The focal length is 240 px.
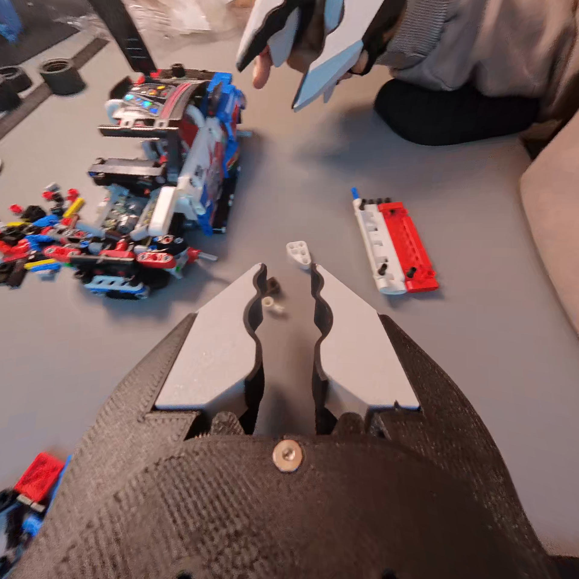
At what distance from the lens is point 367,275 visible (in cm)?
19.4

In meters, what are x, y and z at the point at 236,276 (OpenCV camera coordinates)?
(-0.042, -0.010, 0.192)

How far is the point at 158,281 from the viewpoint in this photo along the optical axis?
6.96 inches

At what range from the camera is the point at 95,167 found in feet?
0.563

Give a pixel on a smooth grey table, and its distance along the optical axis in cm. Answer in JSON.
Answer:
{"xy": [313, 175], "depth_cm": 24.9}

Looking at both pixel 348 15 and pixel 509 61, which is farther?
pixel 509 61

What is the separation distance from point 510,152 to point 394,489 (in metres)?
0.371

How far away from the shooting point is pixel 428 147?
27.3 cm

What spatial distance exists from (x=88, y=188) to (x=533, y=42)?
464 millimetres

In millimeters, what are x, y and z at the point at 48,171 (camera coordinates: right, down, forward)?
(-243, -119, 245)

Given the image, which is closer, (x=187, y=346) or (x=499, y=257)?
(x=187, y=346)

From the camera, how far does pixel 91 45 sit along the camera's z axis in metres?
0.385

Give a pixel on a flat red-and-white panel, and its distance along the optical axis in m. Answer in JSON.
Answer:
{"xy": [398, 246], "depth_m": 0.200}

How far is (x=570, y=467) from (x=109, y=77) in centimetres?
60.1

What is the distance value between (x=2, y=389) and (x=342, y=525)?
0.216 meters

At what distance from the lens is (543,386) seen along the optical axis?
156mm

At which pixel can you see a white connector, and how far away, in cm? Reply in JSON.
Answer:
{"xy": [272, 305], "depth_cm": 17.3}

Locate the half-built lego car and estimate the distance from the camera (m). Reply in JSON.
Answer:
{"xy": [175, 162], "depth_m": 0.171}

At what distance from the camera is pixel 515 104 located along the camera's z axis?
0.902ft

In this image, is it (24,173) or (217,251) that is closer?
(217,251)

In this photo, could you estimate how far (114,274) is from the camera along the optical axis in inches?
6.45
